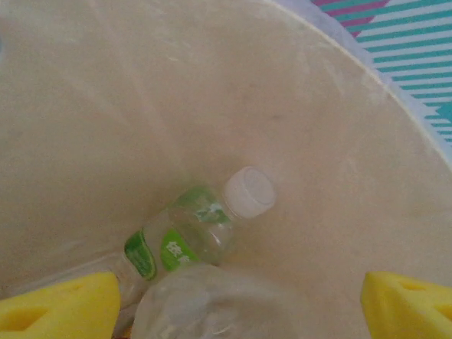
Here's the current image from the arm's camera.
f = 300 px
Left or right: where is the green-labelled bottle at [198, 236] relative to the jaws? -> That's left.
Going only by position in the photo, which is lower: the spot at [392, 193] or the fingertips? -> The fingertips are lower in the photo.
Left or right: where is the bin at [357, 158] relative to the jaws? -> That's right.
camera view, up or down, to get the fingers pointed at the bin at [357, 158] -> It's up.
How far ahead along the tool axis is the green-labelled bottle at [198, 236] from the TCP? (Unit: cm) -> 10.1cm forward.
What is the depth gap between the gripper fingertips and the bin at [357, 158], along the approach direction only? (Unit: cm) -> Looks like 6.9cm.
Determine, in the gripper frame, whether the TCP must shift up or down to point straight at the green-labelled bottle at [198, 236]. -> The gripper should go down.
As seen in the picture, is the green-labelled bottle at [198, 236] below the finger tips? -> No.
